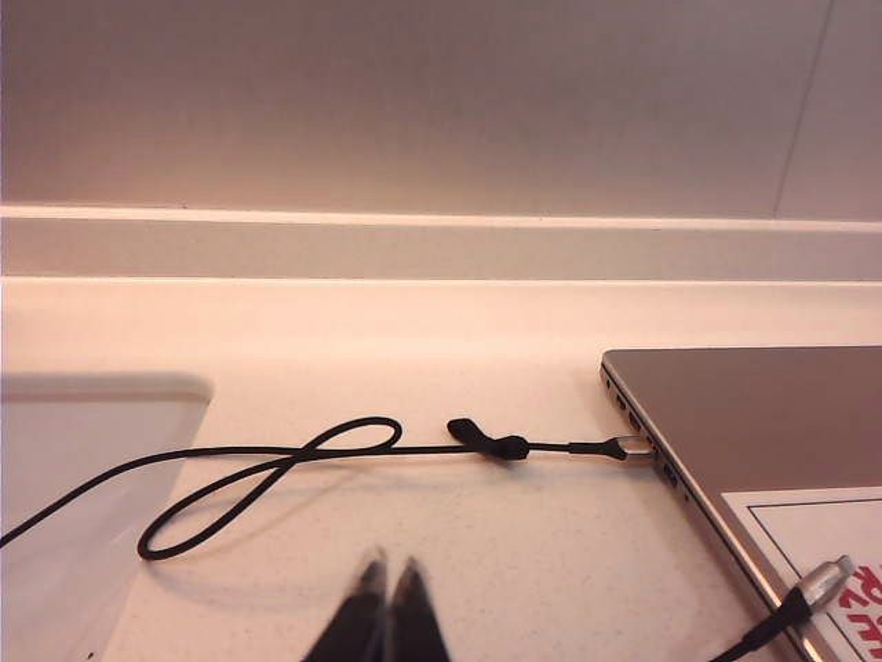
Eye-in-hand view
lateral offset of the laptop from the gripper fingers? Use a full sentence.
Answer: The sideways correction needed to align the end effector with the laptop is 15.3 centimetres to the right.
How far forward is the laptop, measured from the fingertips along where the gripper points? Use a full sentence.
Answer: The axial distance from the jaws to the laptop is 18.8 centimetres.
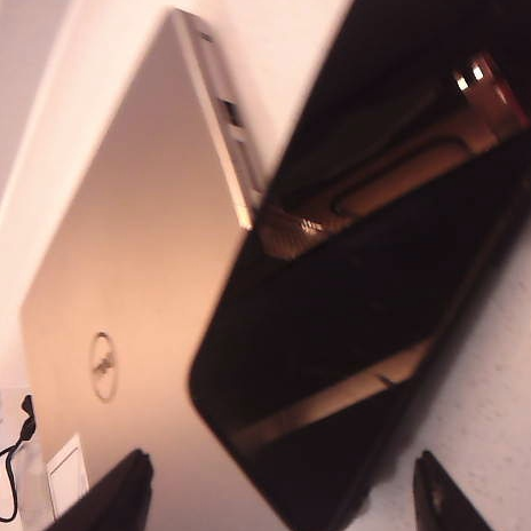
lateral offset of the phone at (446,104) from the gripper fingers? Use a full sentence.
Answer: The sideways correction needed to align the end effector with the phone is 3.7 centimetres to the right.
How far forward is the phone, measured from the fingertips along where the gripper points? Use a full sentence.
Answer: The axial distance from the jaws to the phone is 8.1 centimetres.
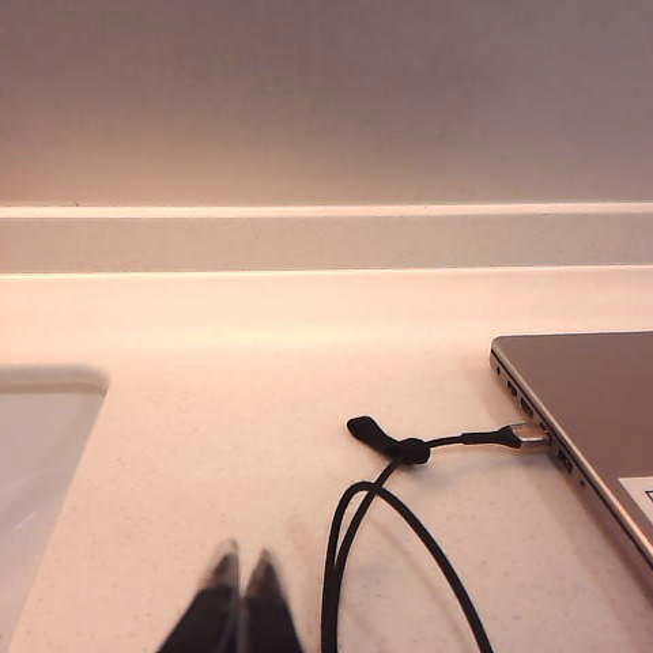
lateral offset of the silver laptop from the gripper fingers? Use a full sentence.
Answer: The sideways correction needed to align the end effector with the silver laptop is 16.8 centimetres to the right.
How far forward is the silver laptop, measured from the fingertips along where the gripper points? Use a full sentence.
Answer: The axial distance from the jaws to the silver laptop is 18.6 centimetres.
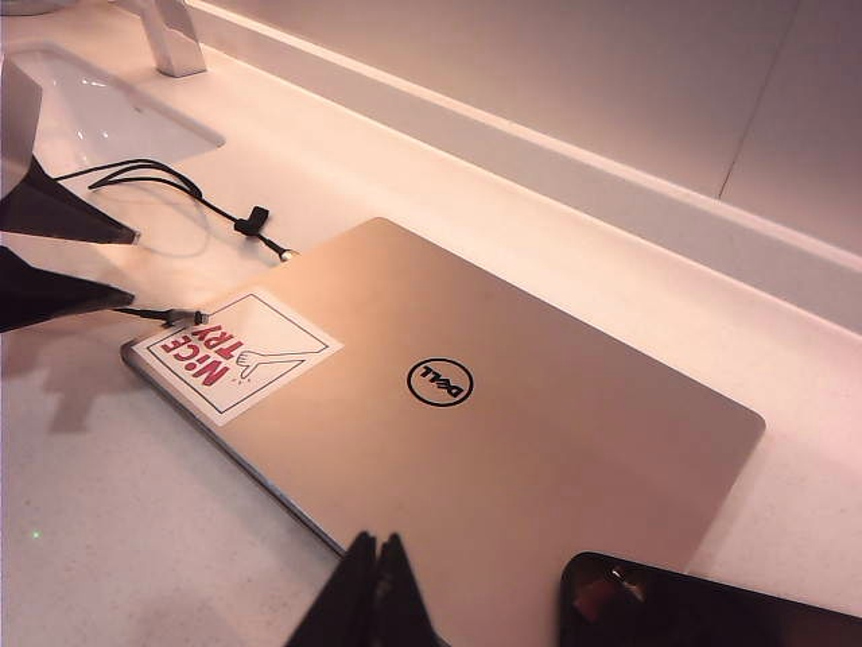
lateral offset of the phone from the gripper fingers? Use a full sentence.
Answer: The sideways correction needed to align the end effector with the phone is 8.5 centimetres to the right.
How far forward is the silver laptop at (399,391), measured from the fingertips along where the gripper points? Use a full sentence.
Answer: The axial distance from the jaws to the silver laptop is 22.5 centimetres.
